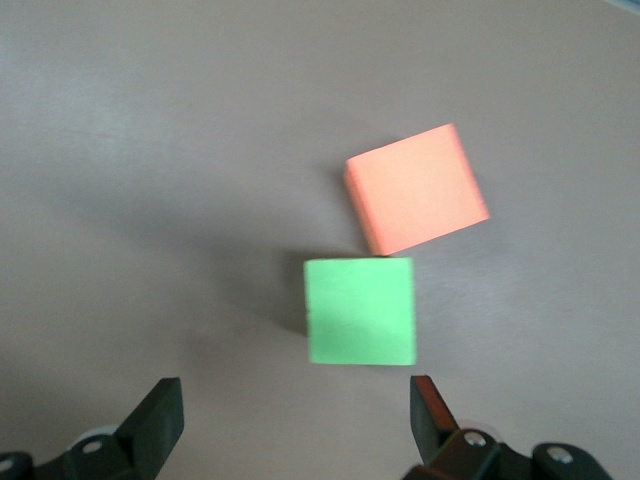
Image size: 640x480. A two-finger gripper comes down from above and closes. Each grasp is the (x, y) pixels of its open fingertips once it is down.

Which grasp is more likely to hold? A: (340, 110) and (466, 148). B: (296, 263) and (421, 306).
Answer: B

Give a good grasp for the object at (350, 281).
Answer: [[298, 253], [423, 299]]

